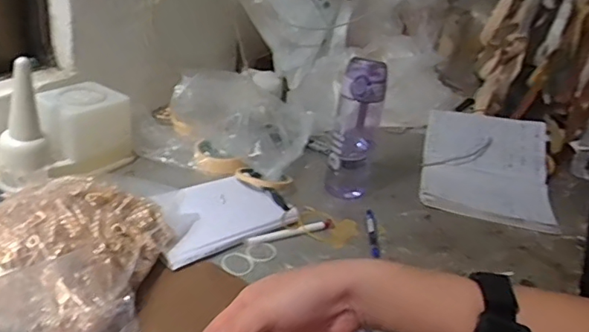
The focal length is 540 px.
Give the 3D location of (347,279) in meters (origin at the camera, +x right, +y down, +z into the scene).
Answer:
(0.039, 0.083, 0.399)

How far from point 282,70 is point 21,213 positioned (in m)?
0.696

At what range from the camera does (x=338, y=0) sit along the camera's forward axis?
1202 millimetres

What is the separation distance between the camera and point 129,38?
37.09 inches

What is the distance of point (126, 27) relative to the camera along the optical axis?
3.065 feet

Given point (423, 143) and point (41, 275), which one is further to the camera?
point (423, 143)

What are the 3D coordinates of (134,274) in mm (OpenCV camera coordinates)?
(-183, 123, 606)

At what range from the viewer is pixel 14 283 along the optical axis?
51.4 cm

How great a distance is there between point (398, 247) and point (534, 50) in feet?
2.169

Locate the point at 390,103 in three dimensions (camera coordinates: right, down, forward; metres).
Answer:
(0.201, -0.133, 1.153)

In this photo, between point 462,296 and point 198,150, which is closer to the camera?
point 462,296

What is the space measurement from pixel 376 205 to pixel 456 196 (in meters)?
0.144

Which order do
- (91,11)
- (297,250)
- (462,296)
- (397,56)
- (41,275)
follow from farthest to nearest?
(397,56) → (91,11) → (297,250) → (41,275) → (462,296)

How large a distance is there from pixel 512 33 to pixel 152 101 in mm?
743

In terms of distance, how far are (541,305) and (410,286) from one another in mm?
93

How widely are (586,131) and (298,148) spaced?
57.0 cm

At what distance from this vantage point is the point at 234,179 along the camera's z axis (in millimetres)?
837

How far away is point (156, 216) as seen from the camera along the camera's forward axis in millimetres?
671

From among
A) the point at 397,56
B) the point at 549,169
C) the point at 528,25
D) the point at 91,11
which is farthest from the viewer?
the point at 397,56

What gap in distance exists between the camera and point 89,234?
596 millimetres

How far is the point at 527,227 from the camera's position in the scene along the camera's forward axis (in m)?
0.852

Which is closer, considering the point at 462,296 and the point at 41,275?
the point at 462,296

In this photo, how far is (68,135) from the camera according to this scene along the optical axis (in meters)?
0.765
